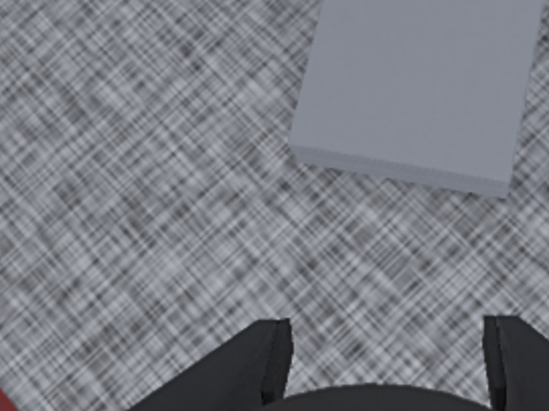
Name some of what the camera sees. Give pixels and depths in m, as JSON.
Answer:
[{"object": "box", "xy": [422, 57], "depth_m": 0.373}]

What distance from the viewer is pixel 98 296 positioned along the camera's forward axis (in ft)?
1.37

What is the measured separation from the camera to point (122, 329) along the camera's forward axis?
16.11 inches

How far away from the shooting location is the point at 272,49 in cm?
43.0

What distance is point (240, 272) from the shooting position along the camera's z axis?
401 millimetres

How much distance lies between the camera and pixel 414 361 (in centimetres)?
36.6

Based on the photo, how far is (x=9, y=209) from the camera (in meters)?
0.44

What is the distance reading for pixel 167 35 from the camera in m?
0.45

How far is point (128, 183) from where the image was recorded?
1.411ft

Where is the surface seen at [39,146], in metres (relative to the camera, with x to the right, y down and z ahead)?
(-0.124, -0.031, 0.449)

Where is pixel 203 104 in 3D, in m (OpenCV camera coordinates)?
(-0.036, -0.054, 0.431)
